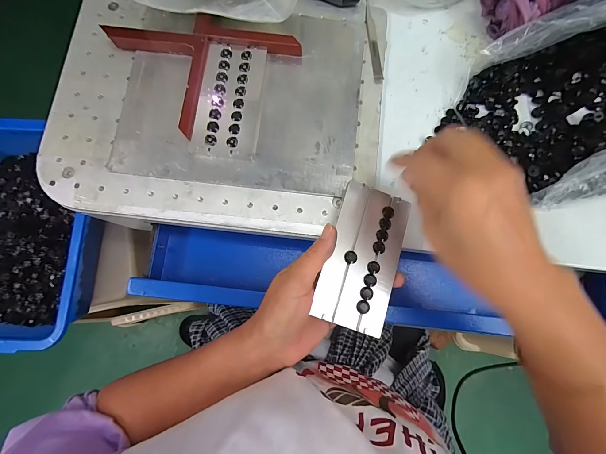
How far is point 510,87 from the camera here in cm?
30.8

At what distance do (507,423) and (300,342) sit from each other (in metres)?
0.366

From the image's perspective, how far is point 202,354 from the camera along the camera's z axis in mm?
242

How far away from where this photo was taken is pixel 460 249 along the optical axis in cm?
18.3

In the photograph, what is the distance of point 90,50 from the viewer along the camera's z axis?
13.00 inches

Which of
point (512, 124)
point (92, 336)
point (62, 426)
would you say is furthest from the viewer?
point (92, 336)

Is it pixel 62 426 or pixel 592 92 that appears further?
pixel 592 92

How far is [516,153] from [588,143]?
63 millimetres

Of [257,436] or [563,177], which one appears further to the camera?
[563,177]

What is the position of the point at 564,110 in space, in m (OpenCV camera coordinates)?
(0.272, -0.122, 0.298)

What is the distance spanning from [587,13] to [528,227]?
0.234 m

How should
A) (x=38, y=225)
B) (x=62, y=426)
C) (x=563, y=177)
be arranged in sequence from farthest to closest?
(x=38, y=225), (x=563, y=177), (x=62, y=426)

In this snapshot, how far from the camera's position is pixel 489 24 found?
13.12 inches

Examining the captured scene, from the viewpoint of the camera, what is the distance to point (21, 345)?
0.413 metres

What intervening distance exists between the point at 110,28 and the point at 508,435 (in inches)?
27.09

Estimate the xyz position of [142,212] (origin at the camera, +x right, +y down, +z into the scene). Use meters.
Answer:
(-0.158, -0.015, 0.287)

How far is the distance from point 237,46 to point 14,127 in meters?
0.609

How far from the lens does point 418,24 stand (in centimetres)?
33.5

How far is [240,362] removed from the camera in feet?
0.732

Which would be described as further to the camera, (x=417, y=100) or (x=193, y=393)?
(x=417, y=100)

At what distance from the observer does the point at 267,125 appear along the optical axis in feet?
0.981

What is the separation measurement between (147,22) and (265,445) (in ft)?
1.387

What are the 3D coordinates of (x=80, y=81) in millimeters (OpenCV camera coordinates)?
(-244, -160, 321)
